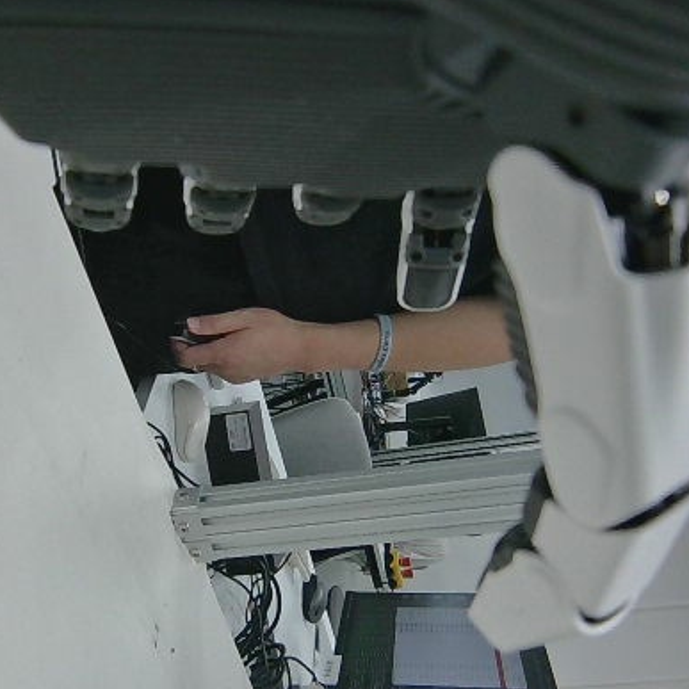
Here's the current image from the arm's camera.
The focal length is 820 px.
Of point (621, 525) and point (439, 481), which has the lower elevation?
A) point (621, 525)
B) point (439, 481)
B
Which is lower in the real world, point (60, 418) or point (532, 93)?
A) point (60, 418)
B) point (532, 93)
A
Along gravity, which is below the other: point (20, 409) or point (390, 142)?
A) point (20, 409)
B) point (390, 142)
A
